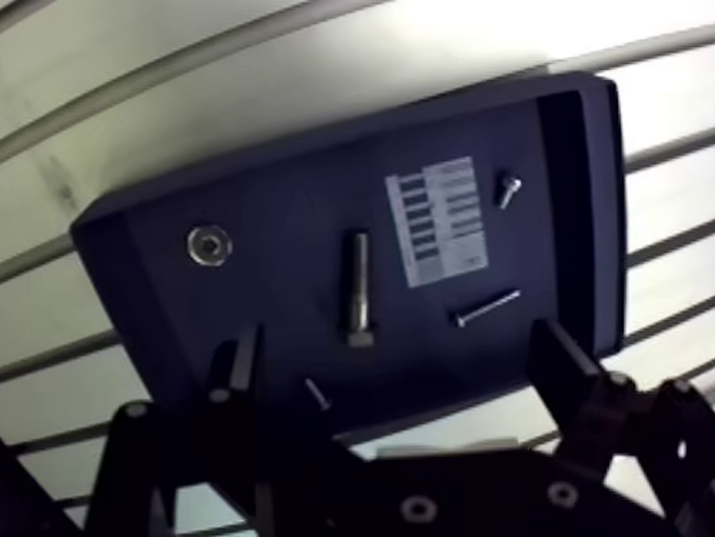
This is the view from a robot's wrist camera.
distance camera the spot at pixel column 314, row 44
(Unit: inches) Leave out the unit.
7.6
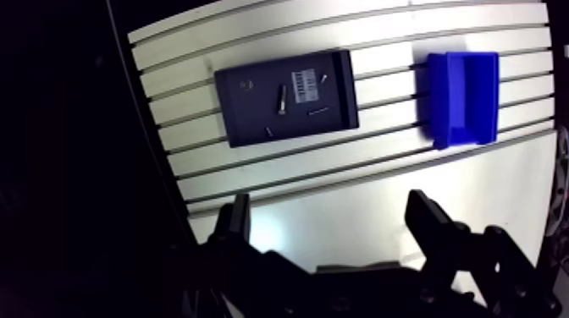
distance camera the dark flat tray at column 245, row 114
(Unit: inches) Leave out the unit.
20.6
